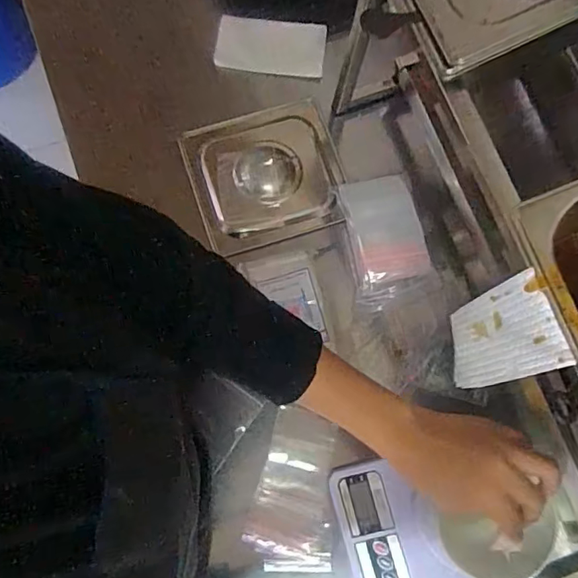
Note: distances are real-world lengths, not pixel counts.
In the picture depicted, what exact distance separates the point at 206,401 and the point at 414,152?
16.61 inches

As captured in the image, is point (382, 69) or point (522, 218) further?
point (382, 69)

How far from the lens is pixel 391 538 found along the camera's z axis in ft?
1.64

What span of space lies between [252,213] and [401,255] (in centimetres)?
17.5

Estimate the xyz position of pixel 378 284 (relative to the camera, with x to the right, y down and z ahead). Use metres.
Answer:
(0.096, -0.003, 0.563)

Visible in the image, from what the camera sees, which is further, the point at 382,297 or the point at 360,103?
the point at 360,103

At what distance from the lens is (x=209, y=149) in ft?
2.07

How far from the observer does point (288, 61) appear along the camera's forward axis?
65.9cm

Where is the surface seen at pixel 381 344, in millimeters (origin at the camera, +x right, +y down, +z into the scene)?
(100, 61, 563)

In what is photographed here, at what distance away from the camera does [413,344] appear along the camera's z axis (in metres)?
0.56

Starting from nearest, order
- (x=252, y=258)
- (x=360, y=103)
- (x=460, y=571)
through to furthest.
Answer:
(x=460, y=571) → (x=252, y=258) → (x=360, y=103)

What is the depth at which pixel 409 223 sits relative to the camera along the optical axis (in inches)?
22.35

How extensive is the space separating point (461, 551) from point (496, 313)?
0.24 meters

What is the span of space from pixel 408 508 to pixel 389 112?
46.2 centimetres

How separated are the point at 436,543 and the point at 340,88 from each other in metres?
0.49

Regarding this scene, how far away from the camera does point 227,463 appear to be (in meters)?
0.52

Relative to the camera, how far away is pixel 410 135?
0.68 m

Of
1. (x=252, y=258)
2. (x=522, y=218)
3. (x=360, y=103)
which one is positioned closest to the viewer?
(x=522, y=218)

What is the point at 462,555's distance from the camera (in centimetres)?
48.3

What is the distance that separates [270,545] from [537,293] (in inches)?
13.91

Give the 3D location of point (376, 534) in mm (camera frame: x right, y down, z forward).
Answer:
(87, 245, 502)

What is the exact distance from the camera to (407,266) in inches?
22.04

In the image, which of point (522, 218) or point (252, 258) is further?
point (252, 258)
